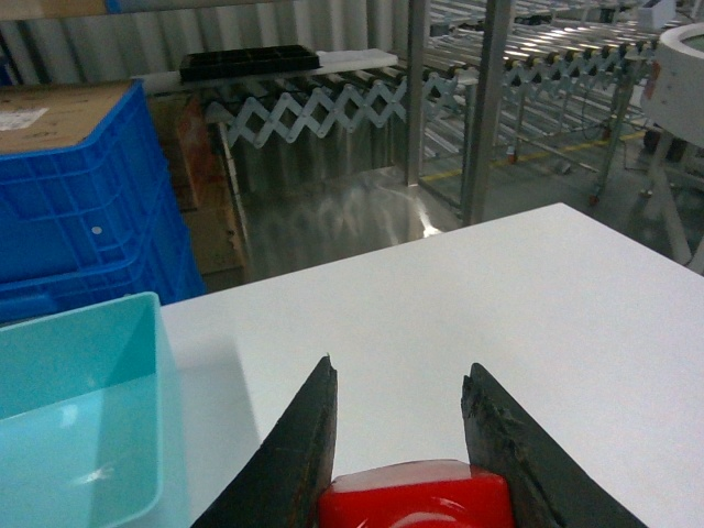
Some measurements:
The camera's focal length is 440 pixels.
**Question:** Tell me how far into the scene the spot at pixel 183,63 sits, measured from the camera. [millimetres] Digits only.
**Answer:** 1556

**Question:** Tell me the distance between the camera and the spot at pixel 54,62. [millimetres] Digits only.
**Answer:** 1687

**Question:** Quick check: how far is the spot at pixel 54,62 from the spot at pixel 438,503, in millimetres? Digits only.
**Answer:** 2174

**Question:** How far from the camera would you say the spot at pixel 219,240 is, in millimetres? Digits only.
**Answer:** 1061

